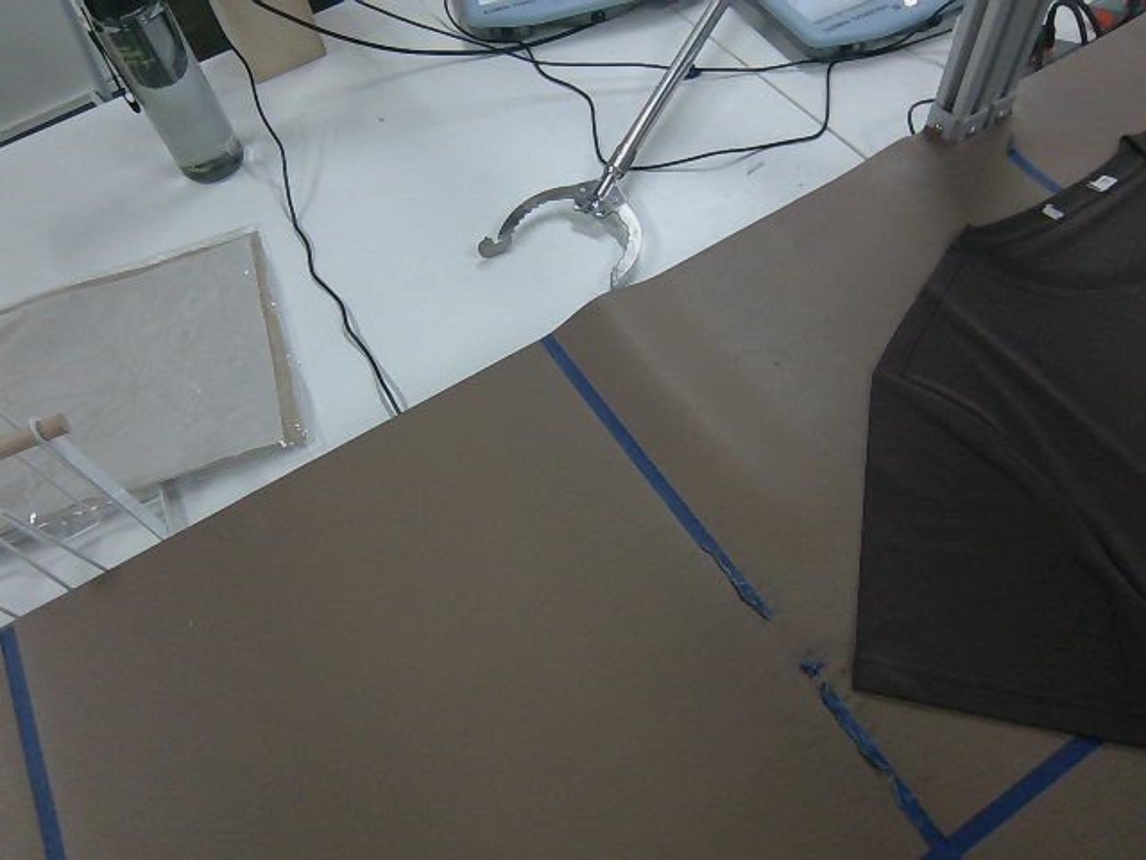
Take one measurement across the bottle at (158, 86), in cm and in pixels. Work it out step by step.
Real size ≈ 6.5 cm
Endpoints: (138, 100), (195, 63)
Size in the image = √((195 - 138)² + (100 - 63)²) = 68 px
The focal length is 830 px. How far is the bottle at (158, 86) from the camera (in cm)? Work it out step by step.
Distance = focal length · real size / size in the image = 830 · 6.5 / 68 = 79.3 cm
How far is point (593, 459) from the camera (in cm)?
55.3
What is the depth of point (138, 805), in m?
0.464
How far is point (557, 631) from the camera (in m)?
0.495
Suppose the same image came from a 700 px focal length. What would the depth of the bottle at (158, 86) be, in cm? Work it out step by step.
Distance = focal length · real size / size in the image = 700 · 6.5 / 68 = 66.9 cm
